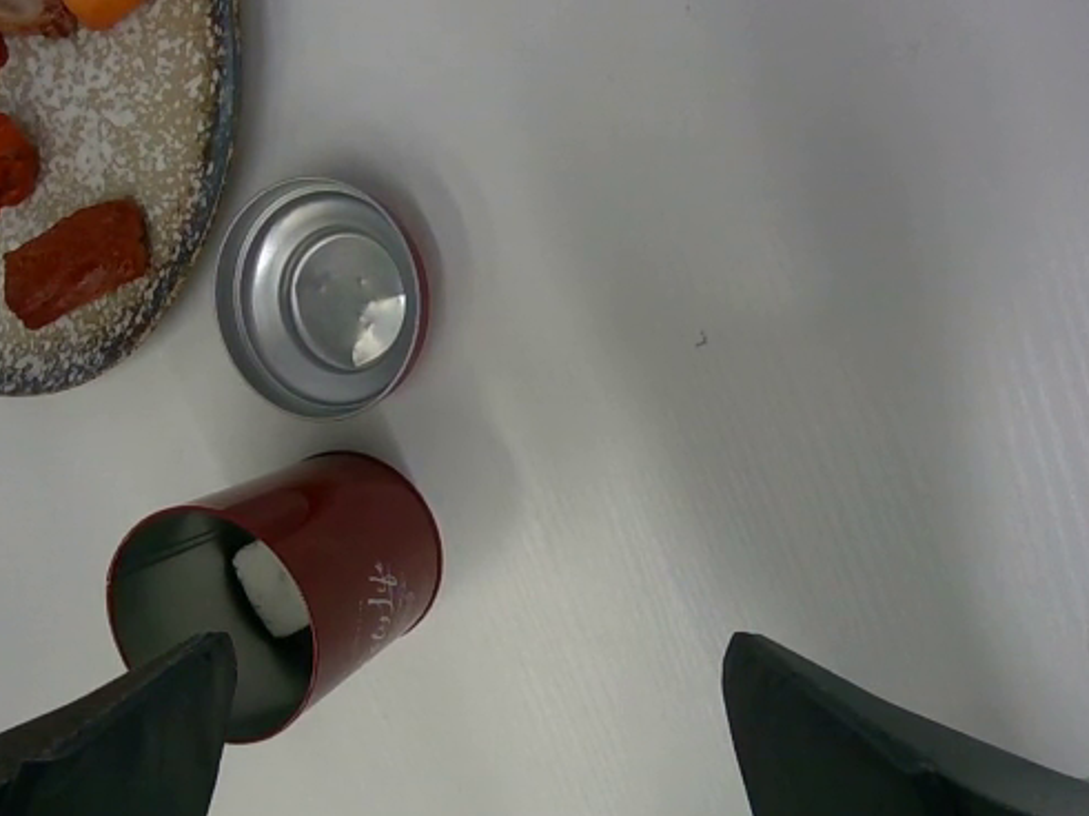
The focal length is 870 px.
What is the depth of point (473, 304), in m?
0.33
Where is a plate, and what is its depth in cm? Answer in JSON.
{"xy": [125, 107], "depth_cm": 34.9}
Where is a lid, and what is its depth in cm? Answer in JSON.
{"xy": [322, 304], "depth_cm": 34.9}
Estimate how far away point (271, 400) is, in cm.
34.3
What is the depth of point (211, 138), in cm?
33.2
